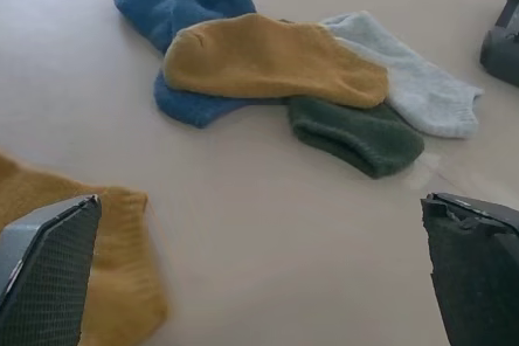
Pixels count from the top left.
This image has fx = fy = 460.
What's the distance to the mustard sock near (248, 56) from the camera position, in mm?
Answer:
333
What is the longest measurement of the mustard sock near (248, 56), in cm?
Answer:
16.6
